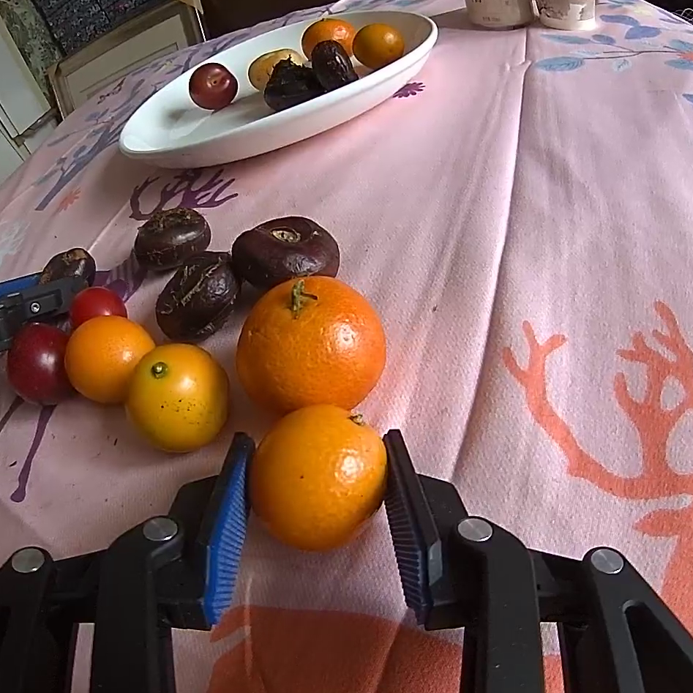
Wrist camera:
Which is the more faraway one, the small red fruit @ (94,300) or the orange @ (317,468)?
Of the small red fruit @ (94,300) and the orange @ (317,468), the camera is farther from the small red fruit.
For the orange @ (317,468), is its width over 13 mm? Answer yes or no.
yes
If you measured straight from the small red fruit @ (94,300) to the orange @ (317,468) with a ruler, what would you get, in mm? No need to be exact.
The distance from the small red fruit @ (94,300) to the orange @ (317,468) is 146 mm.
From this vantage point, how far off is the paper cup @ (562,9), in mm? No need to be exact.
The paper cup @ (562,9) is at a depth of 265 mm.
